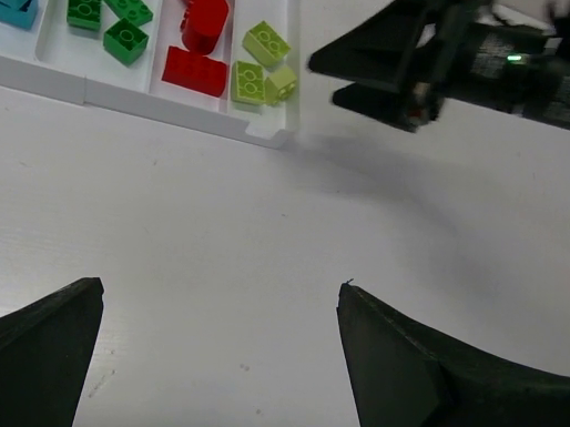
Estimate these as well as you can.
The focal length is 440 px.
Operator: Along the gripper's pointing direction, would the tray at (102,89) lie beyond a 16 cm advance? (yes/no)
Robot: yes
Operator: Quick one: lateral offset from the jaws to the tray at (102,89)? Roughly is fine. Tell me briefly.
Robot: Maybe 12 cm left.
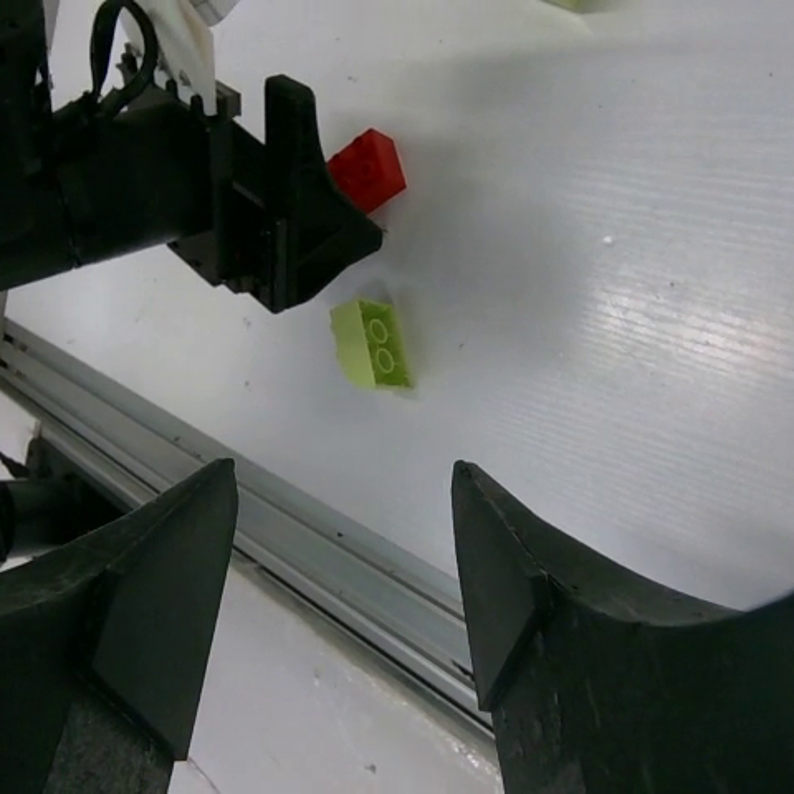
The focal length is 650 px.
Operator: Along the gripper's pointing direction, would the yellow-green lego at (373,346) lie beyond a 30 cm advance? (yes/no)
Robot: no
